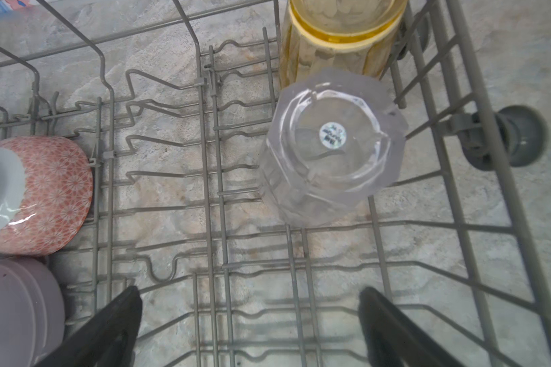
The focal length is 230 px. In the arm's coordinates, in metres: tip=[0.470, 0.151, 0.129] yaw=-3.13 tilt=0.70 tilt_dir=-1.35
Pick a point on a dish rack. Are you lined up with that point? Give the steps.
Dish rack: pixel (219, 350)
Going straight down, the gripper lands at: (268, 259)
Error right in the image ≈ -0.043 m
Error up in the image ≈ -0.071 m
Image right, in the arm's axes = (cos(yaw), sin(yaw)) = (cos(-3.13), sin(-3.13)) = (-1.000, -0.012)
Image up, in the arm's axes = (-sin(yaw), cos(yaw)) = (0.012, -1.000)
Move = error right * image right + error up * image up = -0.043 * (-1.000, -0.012) + (-0.071) * (0.012, -1.000) = (0.042, 0.072) m
New position = tip + move = (0.470, 0.151) + (0.042, 0.072) = (0.512, 0.223) m
Distance to move = sqrt(0.042^2 + 0.072^2) = 0.083 m
Lined up (within 0.02 m)? 0.083 >= 0.02, so no
